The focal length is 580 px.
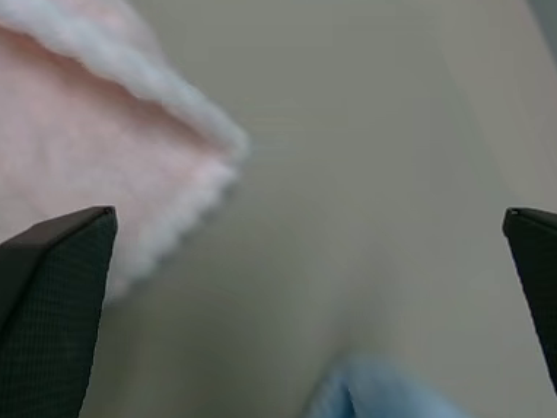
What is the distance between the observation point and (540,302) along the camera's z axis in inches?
3.86

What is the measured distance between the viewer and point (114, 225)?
99 millimetres

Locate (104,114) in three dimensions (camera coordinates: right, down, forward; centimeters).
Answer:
(-3.9, -2.1, 12.7)

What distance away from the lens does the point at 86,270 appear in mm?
88

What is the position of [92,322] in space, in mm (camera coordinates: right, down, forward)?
(-30, 18, 92)

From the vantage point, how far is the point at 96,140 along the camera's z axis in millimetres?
125

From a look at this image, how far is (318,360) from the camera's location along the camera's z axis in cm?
18.0

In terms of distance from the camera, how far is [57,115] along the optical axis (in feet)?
0.387

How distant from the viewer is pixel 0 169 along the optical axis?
107 mm

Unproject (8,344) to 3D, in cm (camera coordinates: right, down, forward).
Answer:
(-3.0, 1.5, 6.3)

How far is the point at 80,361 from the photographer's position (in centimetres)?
8.7

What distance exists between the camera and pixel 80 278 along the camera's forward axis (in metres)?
0.086
